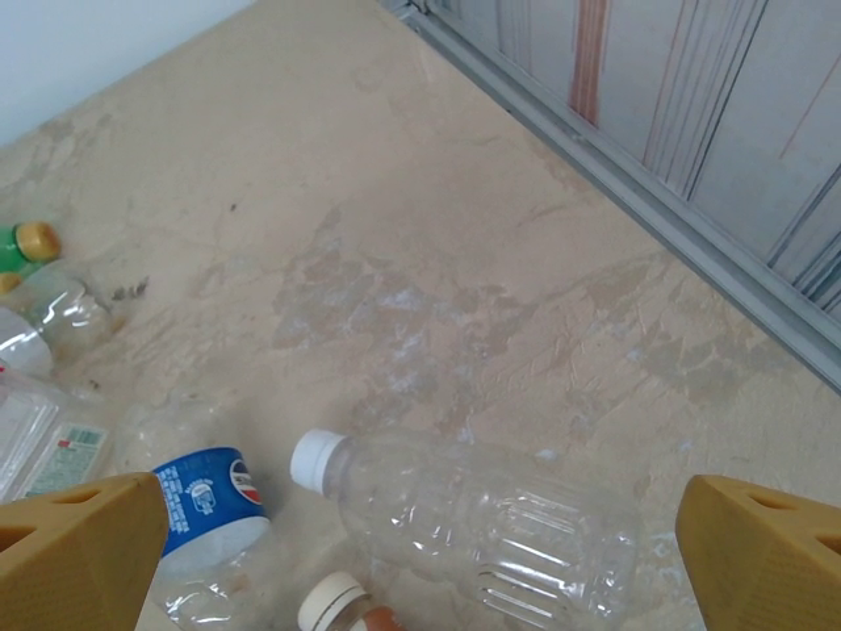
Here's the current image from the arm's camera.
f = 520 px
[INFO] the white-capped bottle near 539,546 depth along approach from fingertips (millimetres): 75
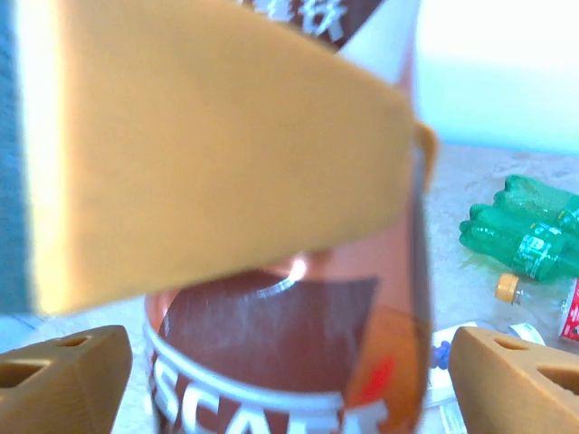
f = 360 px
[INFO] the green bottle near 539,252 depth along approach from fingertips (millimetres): 254
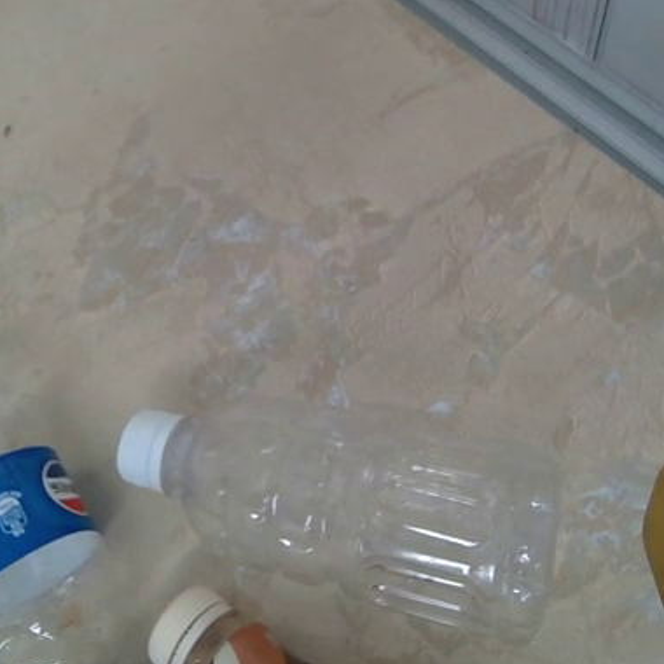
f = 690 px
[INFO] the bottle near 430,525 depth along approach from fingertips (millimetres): 89
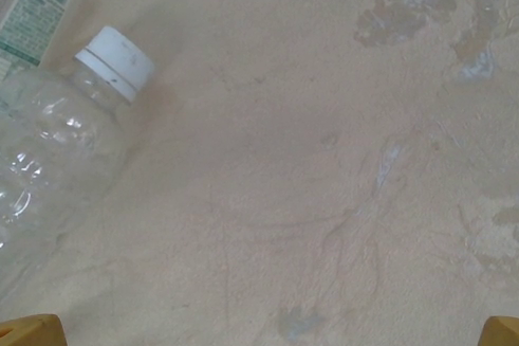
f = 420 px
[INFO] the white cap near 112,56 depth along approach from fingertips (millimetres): 120
